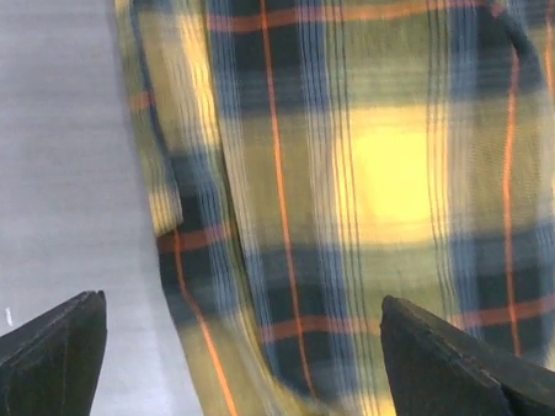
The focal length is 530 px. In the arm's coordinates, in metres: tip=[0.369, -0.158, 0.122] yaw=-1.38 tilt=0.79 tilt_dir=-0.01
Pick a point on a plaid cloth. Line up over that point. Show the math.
Plaid cloth: pixel (415, 102)
Where the gripper would land: (205, 262)
Gap right in the picture ≈ 0.083 m
Gap up in the picture ≈ 0.067 m
Picture right, in the arm's axes = (cos(yaw), sin(yaw)) = (cos(-1.38), sin(-1.38)) = (0.190, -0.982)
Picture up, in the arm's axes = (-sin(yaw), cos(yaw)) = (0.982, 0.190)
Move = gap right × picture right + gap up × picture up = 0.083 × (0.190, -0.982) + 0.067 × (0.982, 0.190) = (0.082, -0.069) m
New position = tip + move = (0.369, -0.158) + (0.082, -0.069) = (0.451, -0.227) m
Length of the move = √(0.082² + (-0.069)²) = 0.107 m
Lined up before moving (within 0.02 m)? 0.107 ≥ 0.02, so no
